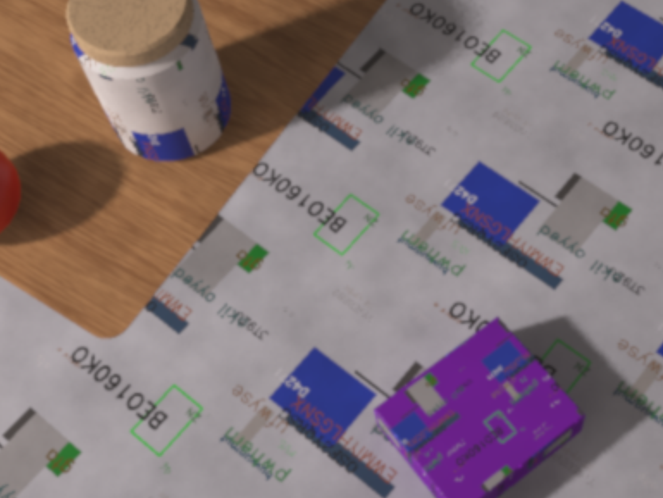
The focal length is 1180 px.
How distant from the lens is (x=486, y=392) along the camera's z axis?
657 millimetres

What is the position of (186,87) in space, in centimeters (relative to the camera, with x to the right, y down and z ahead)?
(-8.7, -9.8, 71.7)

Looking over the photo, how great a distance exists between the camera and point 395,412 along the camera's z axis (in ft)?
2.160

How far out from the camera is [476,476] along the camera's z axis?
63.7 cm

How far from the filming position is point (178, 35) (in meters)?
0.685

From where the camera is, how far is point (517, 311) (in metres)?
0.709

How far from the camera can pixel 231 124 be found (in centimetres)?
79.1

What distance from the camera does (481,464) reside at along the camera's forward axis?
640 mm

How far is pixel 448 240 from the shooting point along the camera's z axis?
73.5 centimetres

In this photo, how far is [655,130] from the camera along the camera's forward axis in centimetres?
75.4
